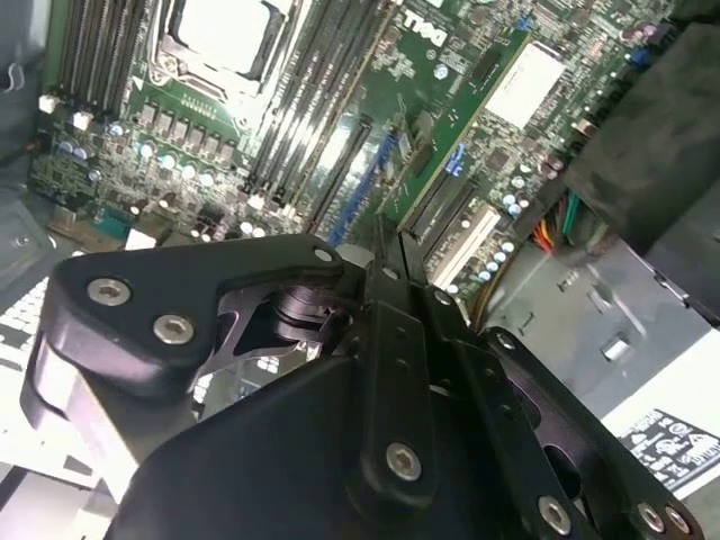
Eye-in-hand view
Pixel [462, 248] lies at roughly 0.306 m from the camera.
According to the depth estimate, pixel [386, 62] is 0.260 m from the camera.
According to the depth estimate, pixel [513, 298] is 0.307 m from the camera.
